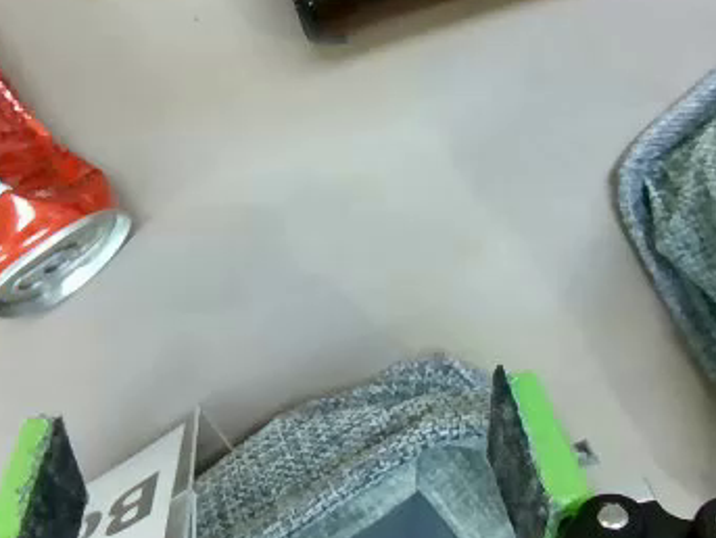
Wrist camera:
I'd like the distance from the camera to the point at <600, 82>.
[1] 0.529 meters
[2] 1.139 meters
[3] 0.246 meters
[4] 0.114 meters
3
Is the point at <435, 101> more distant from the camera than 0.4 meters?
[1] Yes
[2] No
2
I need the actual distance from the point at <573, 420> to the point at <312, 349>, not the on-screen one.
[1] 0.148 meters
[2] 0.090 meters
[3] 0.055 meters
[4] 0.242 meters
2
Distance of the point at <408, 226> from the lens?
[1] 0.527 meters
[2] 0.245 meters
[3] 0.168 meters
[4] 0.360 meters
2
